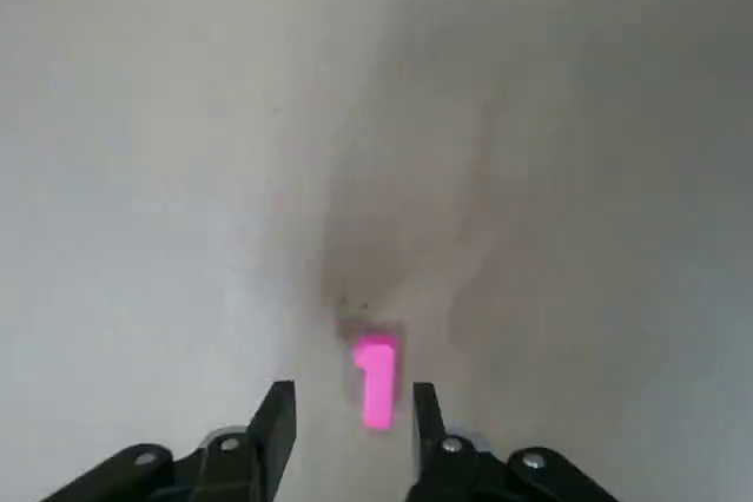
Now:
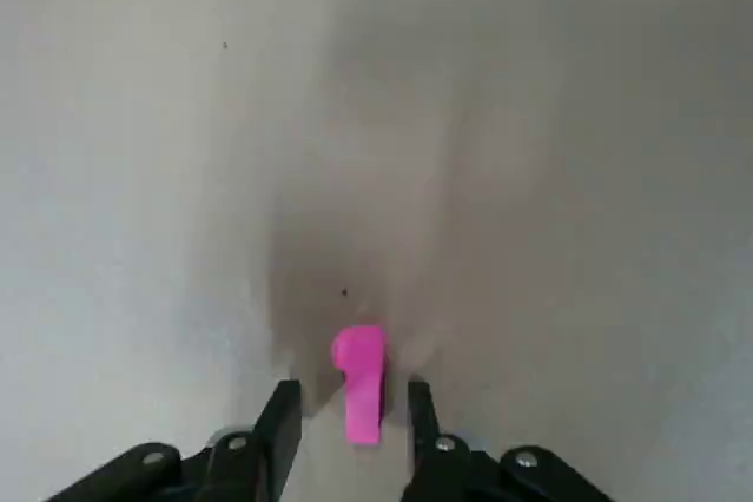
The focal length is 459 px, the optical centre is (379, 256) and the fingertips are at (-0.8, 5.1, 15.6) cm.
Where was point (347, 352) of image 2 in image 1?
[365, 354]
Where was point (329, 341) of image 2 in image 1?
[350, 344]
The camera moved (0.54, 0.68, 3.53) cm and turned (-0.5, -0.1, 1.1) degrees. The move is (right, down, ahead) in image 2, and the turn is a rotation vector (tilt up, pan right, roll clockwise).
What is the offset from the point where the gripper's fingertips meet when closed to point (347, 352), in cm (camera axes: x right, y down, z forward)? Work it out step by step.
Match in image 1: (365, 354)
Lens distortion: small
Corrected for the turn = (365, 354) rotated by (0.5, 0.1, -1.1) degrees = (368, 350)
Parallax in x = 368 - 347 = 21 px
Pixels from centre = 368 - 379 = -11 px
Depth = (focal length * move right - pixels from centre * move ahead) / parallax = (459 * 0.54 - (-11) * 3.53) / 21 = (247.86 - (-38.83)) / 21 = 286.69 / 21 = 13.7 cm
Right of the camera = (x - centre x) * depth / focal length = (347 - 379) * 13.7 / 459 = -1.0 cm
Down from the camera = (y - centre y) * depth / focal length = (352 - 256) * 13.7 / 459 = 2.9 cm
Offset = (right, down, depth) - fingertips = (-1.0, 2.9, 13.7) - (-0.8, 5.1, 15.6) = (-0.2, -2.2, -1.9) cm
Would closing now pinch that exact spot? no
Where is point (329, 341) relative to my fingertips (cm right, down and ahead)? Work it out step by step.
Match in image 1: (350, 344)
Lens distortion: small
Corrected for the turn = (350, 344) rotated by (0.5, 0.1, -1.1) degrees = (353, 340)
Parallax in x = 353 - 329 = 24 px
Pixels from centre = 353 - 379 = -26 px
Depth = (focal length * move right - pixels from centre * move ahead) / parallax = (459 * 0.54 - (-26) * 3.53) / 24 = (247.86 - (-91.78)) / 24 = 339.64 / 24 = 14.2 cm
Right of the camera = (x - centre x) * depth / focal length = (329 - 379) * 14.2 / 459 = -1.5 cm
Down from the camera = (y - centre y) * depth / focal length = (341 - 256) * 14.2 / 459 = 2.6 cm
Offset = (right, down, depth) - fingertips = (-1.5, 2.6, 14.2) - (-0.8, 5.1, 15.6) = (-0.7, -2.5, -1.4) cm
Would closing now pinch that exact spot? no
